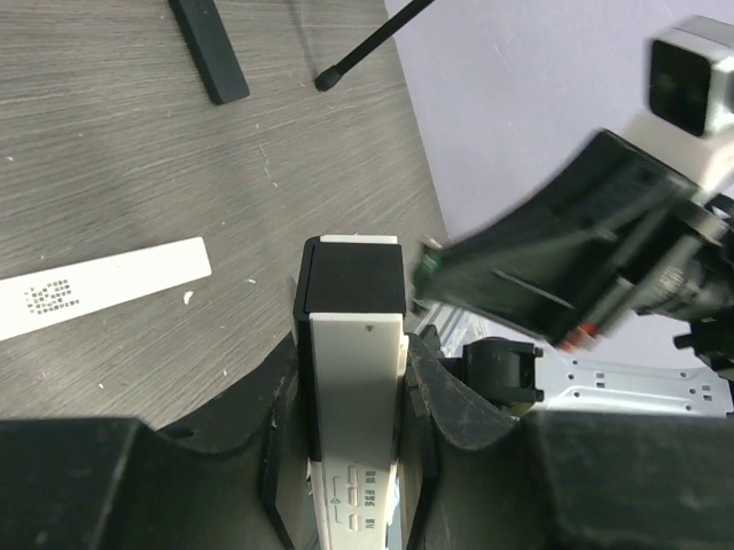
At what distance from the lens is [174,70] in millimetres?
357

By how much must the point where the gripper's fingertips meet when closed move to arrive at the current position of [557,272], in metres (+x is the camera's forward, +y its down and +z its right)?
(0.096, -0.020, 0.100)

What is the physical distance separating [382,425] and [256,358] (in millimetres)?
293

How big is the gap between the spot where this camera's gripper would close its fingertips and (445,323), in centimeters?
59.7

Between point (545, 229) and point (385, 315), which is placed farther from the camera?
point (545, 229)

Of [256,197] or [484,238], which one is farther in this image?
[256,197]

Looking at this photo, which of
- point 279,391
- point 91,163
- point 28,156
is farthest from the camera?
point 91,163

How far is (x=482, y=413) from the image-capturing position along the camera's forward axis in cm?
8.2

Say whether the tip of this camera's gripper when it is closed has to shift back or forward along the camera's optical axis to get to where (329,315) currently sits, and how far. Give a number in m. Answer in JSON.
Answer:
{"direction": "back", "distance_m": 0.053}

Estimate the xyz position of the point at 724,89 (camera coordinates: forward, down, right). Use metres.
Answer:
(0.213, -0.079, 0.153)

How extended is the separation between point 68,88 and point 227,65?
5.30 inches

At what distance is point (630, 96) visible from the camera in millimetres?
656

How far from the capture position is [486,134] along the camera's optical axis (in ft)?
2.43

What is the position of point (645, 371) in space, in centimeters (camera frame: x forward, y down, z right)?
(51.5, 10.0, 28.8)

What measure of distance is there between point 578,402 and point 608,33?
0.47 metres

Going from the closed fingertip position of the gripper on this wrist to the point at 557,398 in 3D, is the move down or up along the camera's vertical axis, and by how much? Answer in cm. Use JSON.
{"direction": "down", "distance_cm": 10.7}

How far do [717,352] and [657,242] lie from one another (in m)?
0.13

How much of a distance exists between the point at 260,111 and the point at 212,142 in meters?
0.07

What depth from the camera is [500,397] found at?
0.51m

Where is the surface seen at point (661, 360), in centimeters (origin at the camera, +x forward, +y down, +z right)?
(76.8, 13.2, 45.5)

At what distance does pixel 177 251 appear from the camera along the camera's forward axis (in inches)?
13.29

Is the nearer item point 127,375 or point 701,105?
point 701,105

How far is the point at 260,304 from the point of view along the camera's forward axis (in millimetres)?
404

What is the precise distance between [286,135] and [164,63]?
0.13 meters

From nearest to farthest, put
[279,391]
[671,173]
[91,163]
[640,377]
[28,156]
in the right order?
[279,391] → [671,173] → [28,156] → [91,163] → [640,377]

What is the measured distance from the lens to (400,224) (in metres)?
0.65

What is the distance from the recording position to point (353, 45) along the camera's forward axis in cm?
60.6
